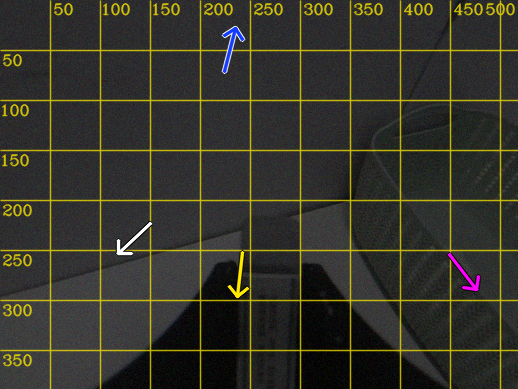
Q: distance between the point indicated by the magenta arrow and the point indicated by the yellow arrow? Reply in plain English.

It's about 7.4 in.

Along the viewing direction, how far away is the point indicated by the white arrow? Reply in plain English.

Roughly 12.1 in.

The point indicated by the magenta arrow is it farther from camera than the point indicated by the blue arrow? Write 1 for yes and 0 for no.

1

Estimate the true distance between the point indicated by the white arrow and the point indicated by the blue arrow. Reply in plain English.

I get 7.0 in.

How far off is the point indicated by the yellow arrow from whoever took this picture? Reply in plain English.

The camera is 4.2 in from the point indicated by the yellow arrow.

